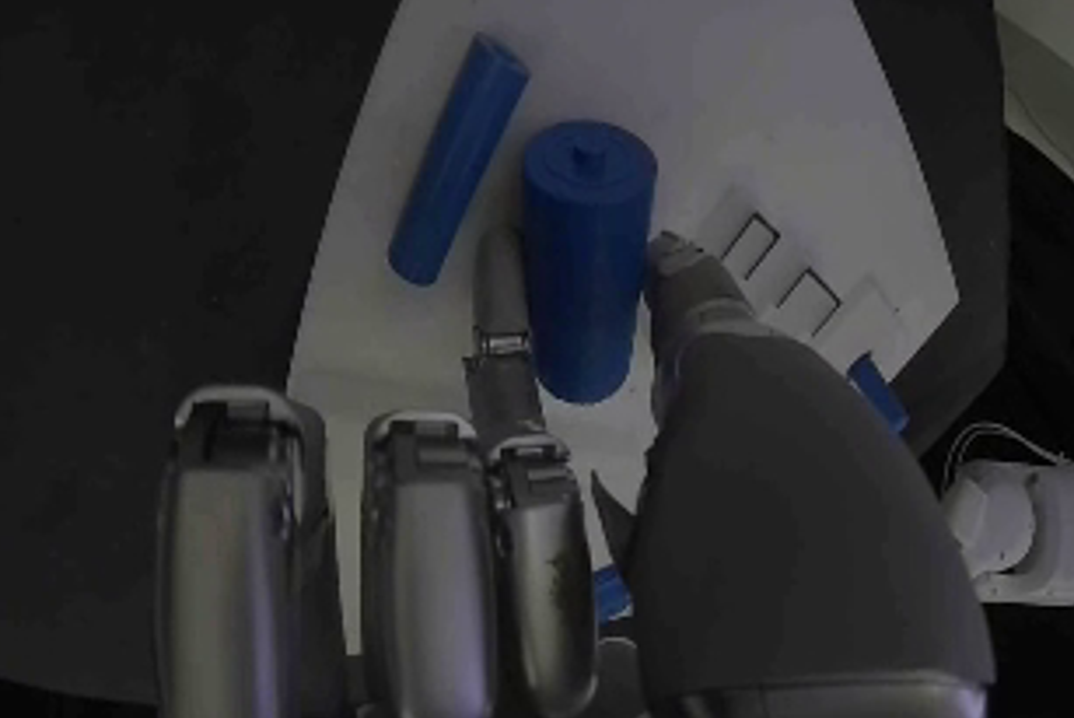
Could a parallel gripper set to 0.73 in close around the thick blue cylinder?
Answer:
no
Tell me how far it is between the thick blue cylinder and the slimmer blue rod.
Answer:
Just about 1.4 in.
Find the distance between the thick blue cylinder and the camera.
Answer:
The depth is 4.3 in.
